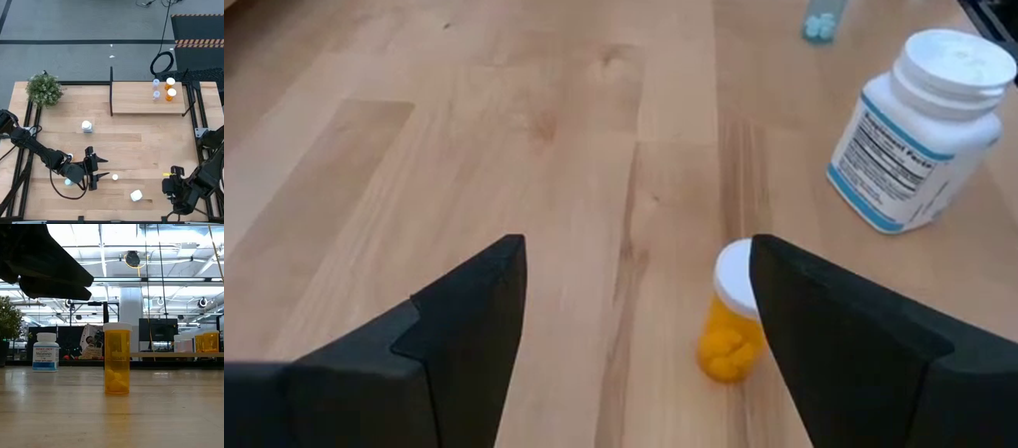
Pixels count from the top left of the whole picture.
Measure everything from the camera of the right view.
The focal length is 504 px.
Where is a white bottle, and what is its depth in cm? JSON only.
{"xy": [918, 131], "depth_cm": 20.0}
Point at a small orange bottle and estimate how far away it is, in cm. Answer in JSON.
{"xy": [728, 322], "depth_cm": 16.3}
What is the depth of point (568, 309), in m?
0.21
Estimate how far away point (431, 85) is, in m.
0.33
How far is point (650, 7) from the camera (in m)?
0.39
